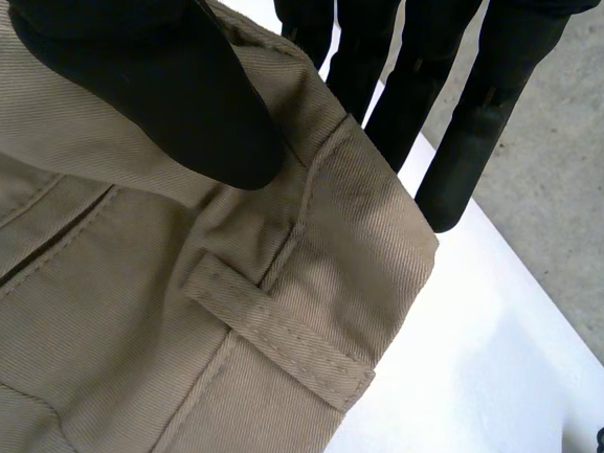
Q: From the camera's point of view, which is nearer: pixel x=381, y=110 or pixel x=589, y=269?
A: pixel x=381, y=110
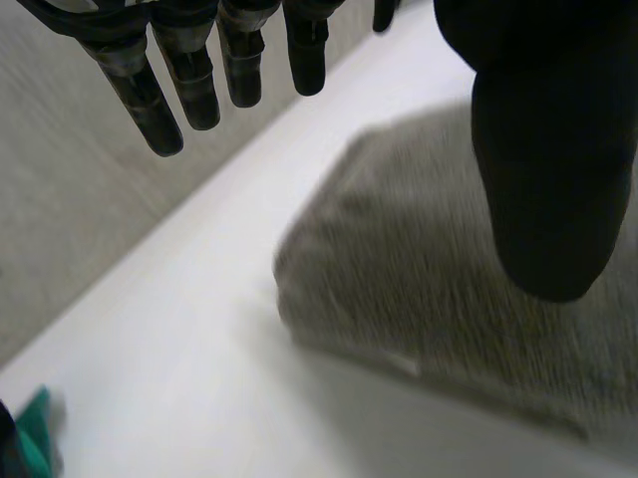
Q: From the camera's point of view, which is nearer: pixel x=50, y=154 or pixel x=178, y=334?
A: pixel x=178, y=334
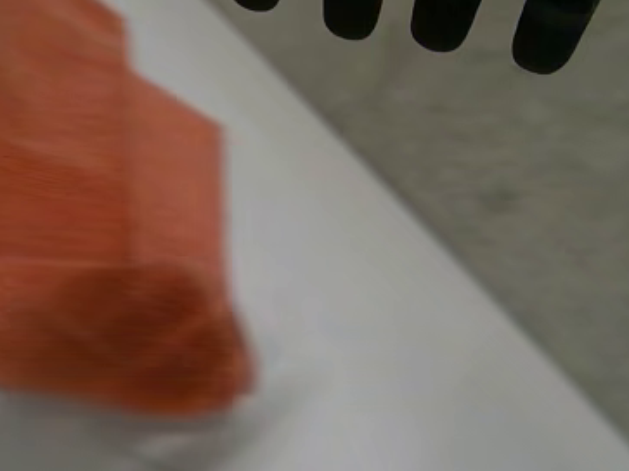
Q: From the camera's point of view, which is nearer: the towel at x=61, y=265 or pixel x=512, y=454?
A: towel at x=61, y=265
